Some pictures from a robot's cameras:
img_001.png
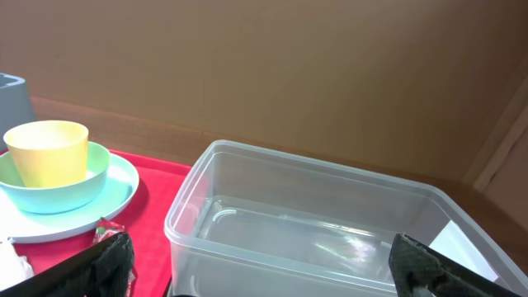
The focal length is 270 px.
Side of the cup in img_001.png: left.
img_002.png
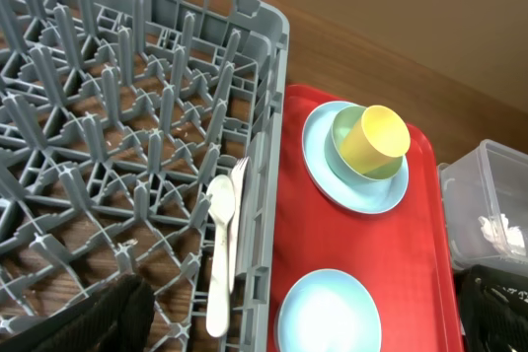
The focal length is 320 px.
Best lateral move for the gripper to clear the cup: left.
